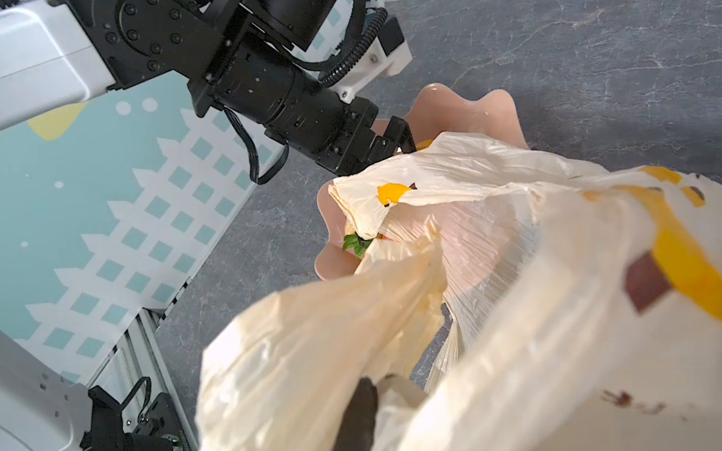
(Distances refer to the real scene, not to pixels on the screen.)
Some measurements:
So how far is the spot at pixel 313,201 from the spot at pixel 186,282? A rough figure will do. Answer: 33 cm
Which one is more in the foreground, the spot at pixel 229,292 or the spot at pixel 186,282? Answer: The spot at pixel 229,292
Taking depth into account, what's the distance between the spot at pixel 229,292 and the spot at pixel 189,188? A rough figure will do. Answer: 22 cm
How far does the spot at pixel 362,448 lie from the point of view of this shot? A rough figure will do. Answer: 7 cm
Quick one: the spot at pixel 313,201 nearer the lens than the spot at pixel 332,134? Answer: No
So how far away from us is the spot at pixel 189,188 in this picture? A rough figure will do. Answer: 72 cm
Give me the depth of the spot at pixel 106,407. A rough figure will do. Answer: 43 cm
